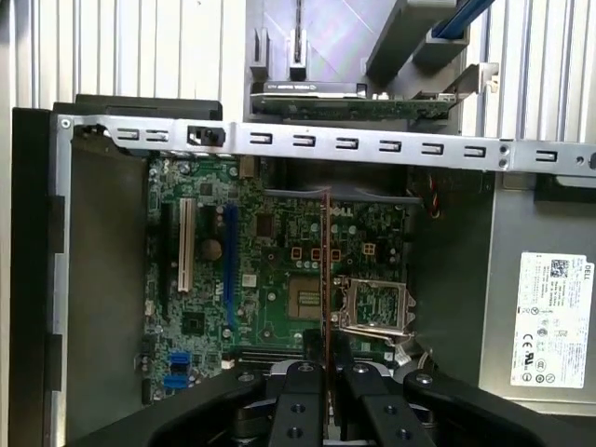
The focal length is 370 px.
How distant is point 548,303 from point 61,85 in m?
0.44

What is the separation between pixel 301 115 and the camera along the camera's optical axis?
1.055 ft

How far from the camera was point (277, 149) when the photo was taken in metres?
0.19

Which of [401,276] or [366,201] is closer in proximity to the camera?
[366,201]

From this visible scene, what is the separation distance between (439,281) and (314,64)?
226 millimetres

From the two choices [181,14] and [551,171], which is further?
[181,14]

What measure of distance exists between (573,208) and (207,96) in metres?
0.31

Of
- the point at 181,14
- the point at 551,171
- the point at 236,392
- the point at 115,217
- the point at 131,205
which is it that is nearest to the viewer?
the point at 236,392

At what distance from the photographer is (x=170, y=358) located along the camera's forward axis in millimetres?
350

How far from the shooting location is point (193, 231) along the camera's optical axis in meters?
0.34

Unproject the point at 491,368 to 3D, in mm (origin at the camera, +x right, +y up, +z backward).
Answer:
(112, -82, -212)

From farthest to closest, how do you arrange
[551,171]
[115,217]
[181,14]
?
1. [181,14]
2. [115,217]
3. [551,171]

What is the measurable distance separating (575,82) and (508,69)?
2.65 inches

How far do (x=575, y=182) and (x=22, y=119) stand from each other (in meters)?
0.29

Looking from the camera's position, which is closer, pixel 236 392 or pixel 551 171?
pixel 236 392

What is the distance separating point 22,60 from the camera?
13.85 inches

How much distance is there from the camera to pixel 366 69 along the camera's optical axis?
342mm

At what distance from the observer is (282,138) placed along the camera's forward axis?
18.8 cm

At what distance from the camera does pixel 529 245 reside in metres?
0.21

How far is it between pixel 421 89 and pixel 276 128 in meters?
0.22

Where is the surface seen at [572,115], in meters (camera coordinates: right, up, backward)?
(0.269, 0.110, -0.358)

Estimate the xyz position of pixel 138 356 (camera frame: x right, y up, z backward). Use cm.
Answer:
(-15.1, -12.0, -34.3)

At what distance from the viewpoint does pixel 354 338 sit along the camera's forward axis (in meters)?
0.36
